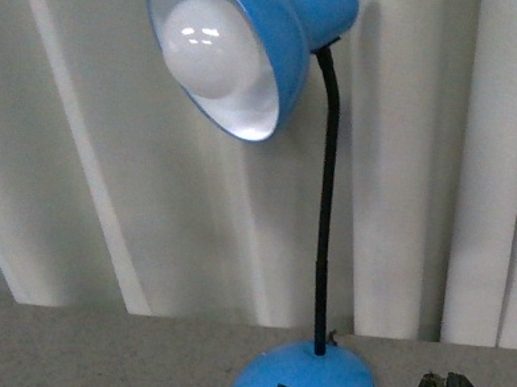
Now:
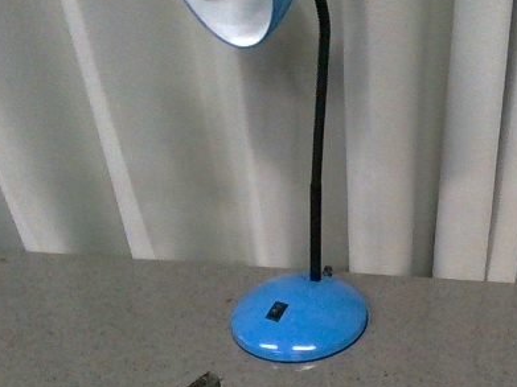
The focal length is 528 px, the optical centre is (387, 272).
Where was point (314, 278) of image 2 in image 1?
[318, 351]
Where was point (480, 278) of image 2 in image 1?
[491, 343]
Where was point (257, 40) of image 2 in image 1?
[264, 134]
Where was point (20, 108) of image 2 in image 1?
[6, 164]
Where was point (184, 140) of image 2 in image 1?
[181, 196]
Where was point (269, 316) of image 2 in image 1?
out of view
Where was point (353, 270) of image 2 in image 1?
[359, 332]
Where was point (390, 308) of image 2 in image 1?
[398, 382]
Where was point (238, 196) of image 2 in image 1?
[238, 255]
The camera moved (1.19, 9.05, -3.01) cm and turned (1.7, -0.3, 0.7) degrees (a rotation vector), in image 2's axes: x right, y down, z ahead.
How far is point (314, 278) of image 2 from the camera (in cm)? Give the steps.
Match in image 1: (318, 351)
Lens distortion: small
With the camera's turn undone = (318, 351) rotated by (-1.7, 0.3, -0.7) degrees = (322, 368)
Disparity in y = 368 - 278 = 90 px
Pixels from centre = 368 - 272 = 96 px
Depth = (focal length * move down - pixels from centre * move ahead) / disparity = (528 * 9.05 - 96 * (-3.01)) / 90 = (4778.4 - (-288.96)) / 90 = 5067.36 / 90 = 56.3 cm
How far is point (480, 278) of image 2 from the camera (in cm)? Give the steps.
Match in image 1: (491, 343)
Lens distortion: small
With the camera's turn undone = (491, 343) rotated by (-1.7, 0.3, -0.7) degrees = (495, 358)
Disparity in y = 358 - 278 = 80 px
Pixels from centre = 358 - 272 = 86 px
Depth = (focal length * move down - pixels from centre * move ahead) / disparity = (528 * 9.05 - 86 * (-3.01)) / 80 = (4778.4 - (-258.86)) / 80 = 5037.26 / 80 = 63.0 cm
